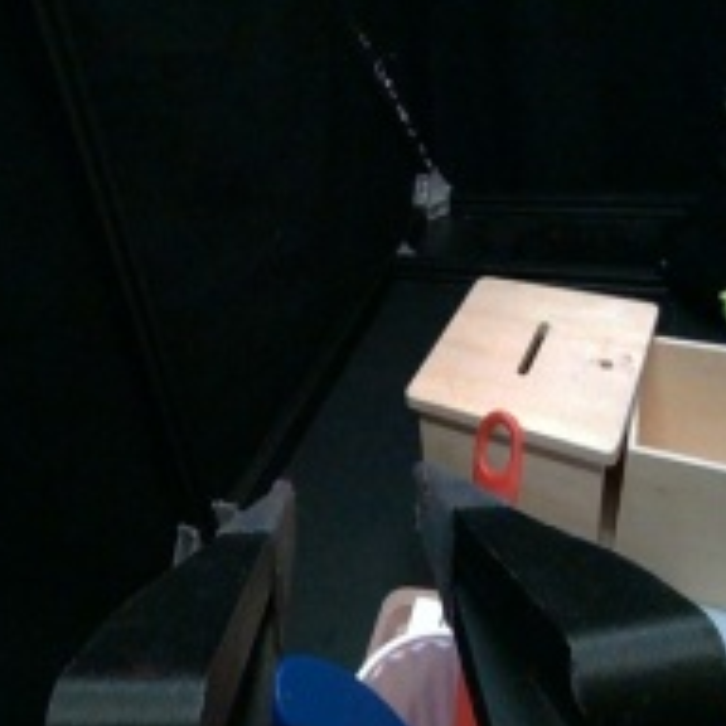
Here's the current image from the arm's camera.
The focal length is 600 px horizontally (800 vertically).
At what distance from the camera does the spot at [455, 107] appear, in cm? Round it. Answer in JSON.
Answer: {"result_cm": 84}
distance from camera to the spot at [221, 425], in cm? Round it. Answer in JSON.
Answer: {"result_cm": 49}
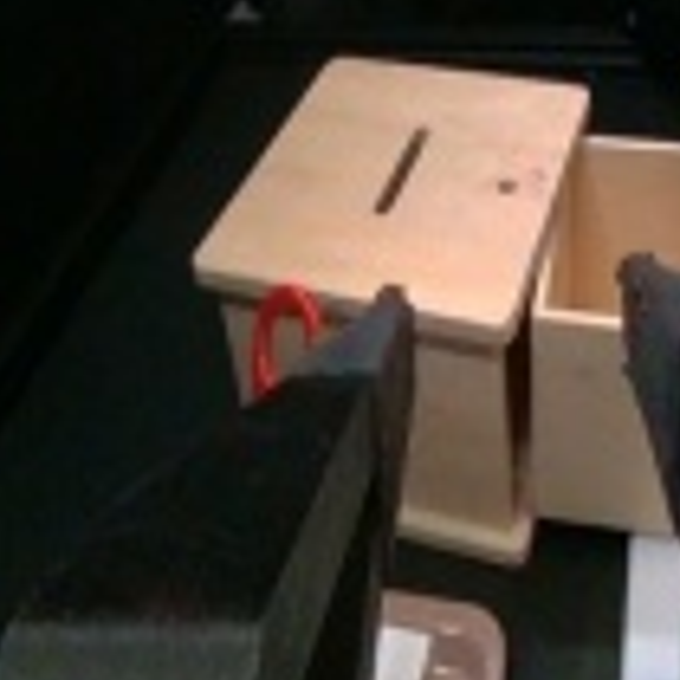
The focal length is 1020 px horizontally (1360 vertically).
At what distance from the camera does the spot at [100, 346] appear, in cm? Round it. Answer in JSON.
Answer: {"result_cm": 58}
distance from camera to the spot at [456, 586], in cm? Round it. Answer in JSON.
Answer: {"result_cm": 43}
